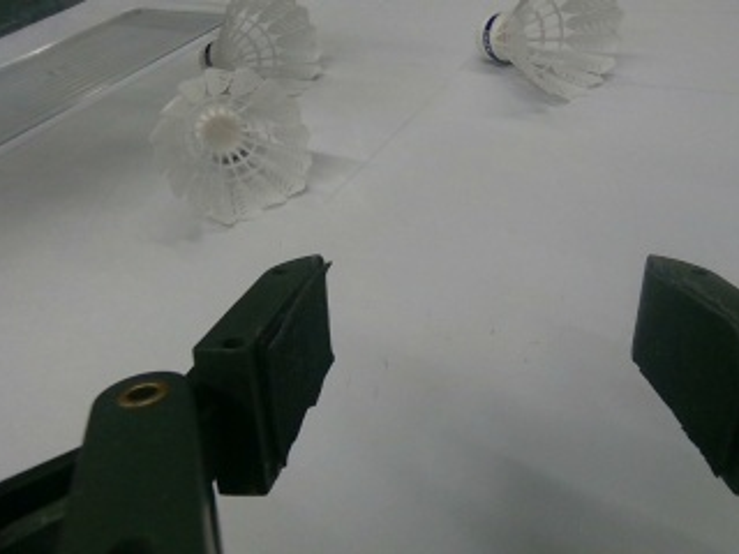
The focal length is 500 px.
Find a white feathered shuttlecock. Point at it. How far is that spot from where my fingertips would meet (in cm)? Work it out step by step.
Where the fingertips would meet: pixel (482, 306), depth ≈ 11.2 cm
White feathered shuttlecock: pixel (229, 132), depth ≈ 21.3 cm
Forward = object depth − fingertip depth = 21.3 − 11.2 = 10.1 cm
Right of the fingertips ≈ -9.9 cm
Down from the fingertips ≈ -6.8 cm
Straight-line distance = √(forward² + right² + down²) = √(10.1² + (-9.9)² + (-6.8)²) = 15.7 cm
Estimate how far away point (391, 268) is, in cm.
19.0
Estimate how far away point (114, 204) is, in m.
0.249
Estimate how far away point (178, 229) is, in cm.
22.5
